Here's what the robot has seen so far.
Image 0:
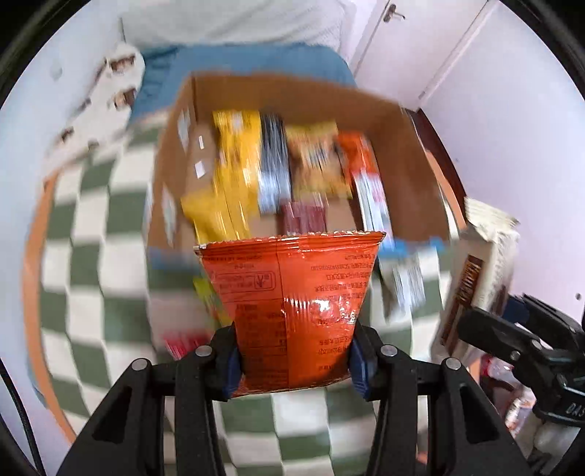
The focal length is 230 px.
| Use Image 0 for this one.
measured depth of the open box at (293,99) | 277 mm. |
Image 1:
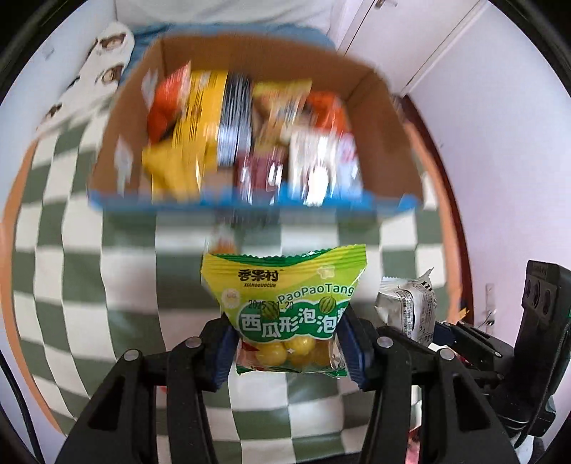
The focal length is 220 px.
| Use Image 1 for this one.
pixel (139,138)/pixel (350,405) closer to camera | Pixel (139,138). |
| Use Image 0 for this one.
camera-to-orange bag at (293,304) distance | 81 mm. |
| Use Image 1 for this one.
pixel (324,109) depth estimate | 301 mm. |
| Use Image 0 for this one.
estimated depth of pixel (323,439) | 251 mm. |
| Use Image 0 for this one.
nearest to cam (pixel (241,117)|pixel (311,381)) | Pixel (311,381). |
